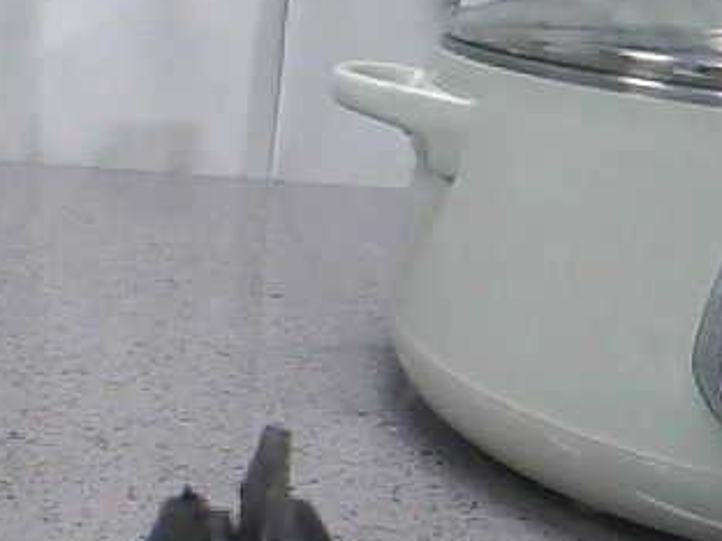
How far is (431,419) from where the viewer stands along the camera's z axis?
0.418m

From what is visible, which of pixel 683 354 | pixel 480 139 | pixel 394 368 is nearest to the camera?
pixel 683 354

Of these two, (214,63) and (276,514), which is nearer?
(276,514)

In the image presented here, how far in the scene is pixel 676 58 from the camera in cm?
30.4

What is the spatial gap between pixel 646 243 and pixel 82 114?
21.22 inches

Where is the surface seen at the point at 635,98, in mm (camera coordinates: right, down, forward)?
(71, -45, 308)

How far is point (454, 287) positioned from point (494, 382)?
3.3 cm

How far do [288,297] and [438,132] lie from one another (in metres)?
0.202

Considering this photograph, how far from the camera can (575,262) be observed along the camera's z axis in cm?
32.3

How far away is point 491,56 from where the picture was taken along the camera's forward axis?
1.143 ft

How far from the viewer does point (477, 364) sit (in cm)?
35.0

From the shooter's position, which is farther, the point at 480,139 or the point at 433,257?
the point at 433,257

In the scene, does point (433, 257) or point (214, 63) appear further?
point (214, 63)

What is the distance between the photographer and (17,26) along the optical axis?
2.433 ft

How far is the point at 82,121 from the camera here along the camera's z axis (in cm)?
76.9

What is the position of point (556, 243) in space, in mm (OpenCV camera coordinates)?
(54, -7, 326)

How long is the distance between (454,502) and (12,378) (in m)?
0.172

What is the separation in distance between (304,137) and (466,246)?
0.446 m

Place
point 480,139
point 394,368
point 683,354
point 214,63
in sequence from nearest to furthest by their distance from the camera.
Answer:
point 683,354 < point 480,139 < point 394,368 < point 214,63

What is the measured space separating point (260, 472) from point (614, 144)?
8.07 inches

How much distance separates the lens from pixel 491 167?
34.4 centimetres

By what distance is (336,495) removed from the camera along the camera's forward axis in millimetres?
352

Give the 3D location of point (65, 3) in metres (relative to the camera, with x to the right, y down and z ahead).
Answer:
(-0.194, -0.176, 0.741)
